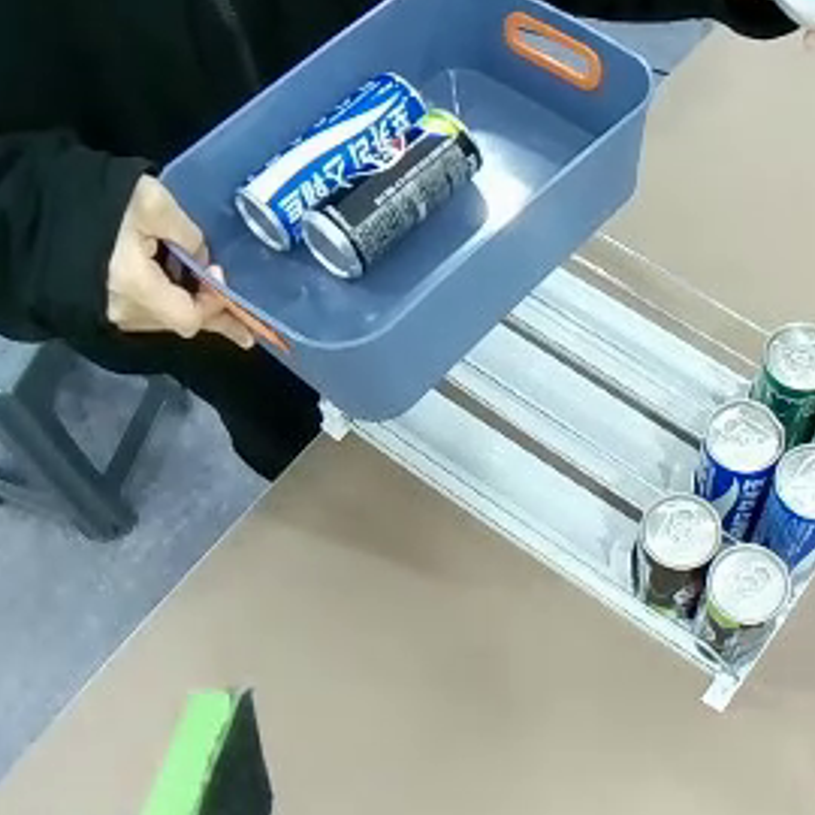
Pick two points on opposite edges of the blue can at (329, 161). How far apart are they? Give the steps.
True size: about 13.9 cm
Endpoints: (250, 229), (416, 88)
Apparent size = sqrt((416 - 250)^2 + (229 - 88)^2) = 218 px
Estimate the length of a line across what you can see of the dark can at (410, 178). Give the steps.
True size: about 12.0 cm
Endpoints: (317, 259), (465, 131)
Apparent size = sqrt((465 - 317)^2 + (259 - 131)^2) = 196 px
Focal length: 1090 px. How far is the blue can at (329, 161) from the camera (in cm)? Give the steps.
Distance from the camera = focal length * true size / apparent size = 1090 * 13.9 / 218 = 69.5 cm
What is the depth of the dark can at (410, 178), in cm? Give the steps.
Distance from the camera = focal length * true size / apparent size = 1090 * 12.0 / 196 = 66.7 cm
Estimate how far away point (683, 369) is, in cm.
86.4
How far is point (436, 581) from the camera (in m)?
0.790
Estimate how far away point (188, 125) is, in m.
0.709
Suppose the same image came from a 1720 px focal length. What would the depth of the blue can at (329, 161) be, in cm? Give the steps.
Distance from the camera = focal length * true size / apparent size = 1720 * 13.9 / 218 = 109.7 cm
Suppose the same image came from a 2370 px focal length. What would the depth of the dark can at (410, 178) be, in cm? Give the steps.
Distance from the camera = focal length * true size / apparent size = 2370 * 12.0 / 196 = 145.1 cm
